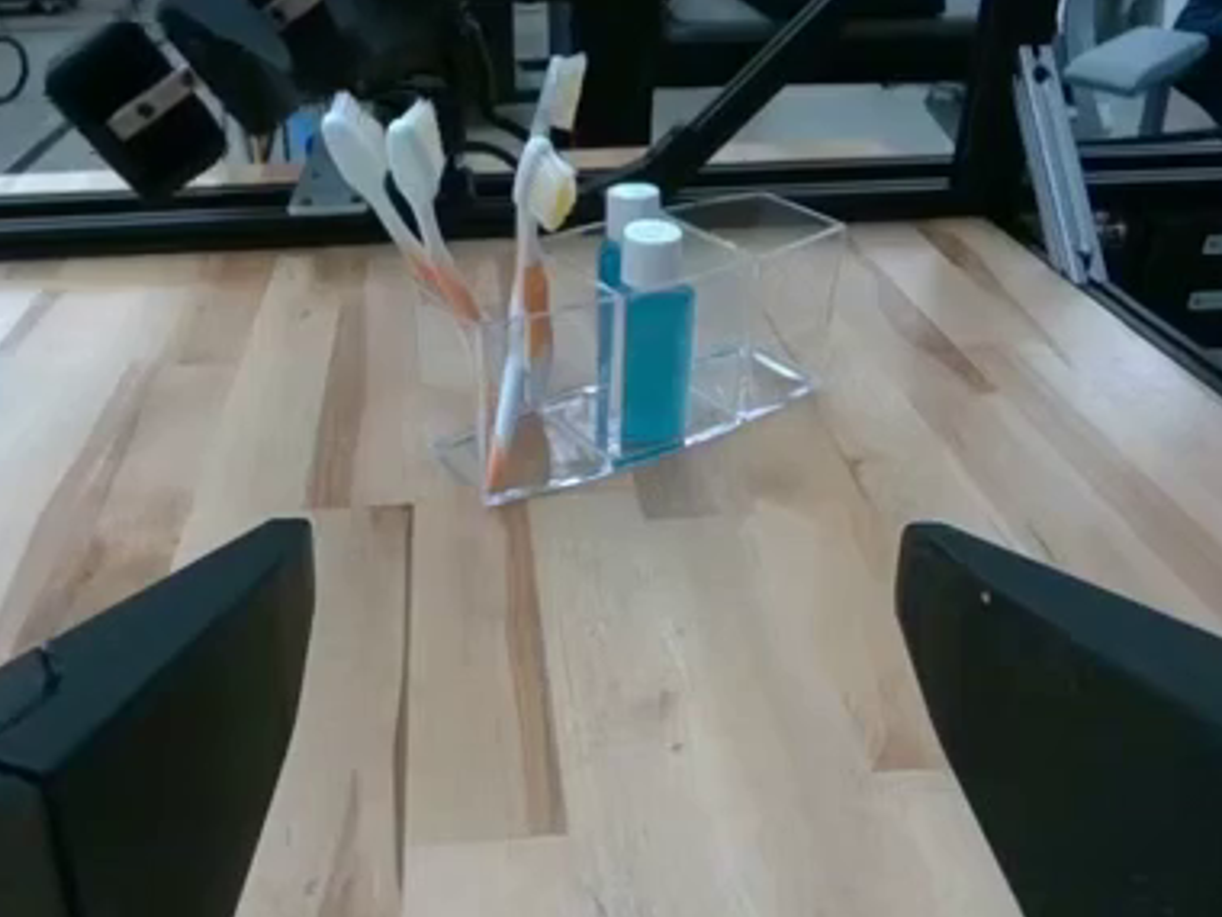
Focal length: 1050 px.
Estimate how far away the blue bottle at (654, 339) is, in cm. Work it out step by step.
True span ~ 9.5 cm
Endpoints: (654, 220), (654, 452)
Apparent span = 452 - 220 = 232 px
Depth = focal length * true span / apparent span = 1050 * 9.5 / 232 = 43.0 cm
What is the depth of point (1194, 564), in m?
0.36
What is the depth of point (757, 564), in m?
0.37
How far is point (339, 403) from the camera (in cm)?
47.3
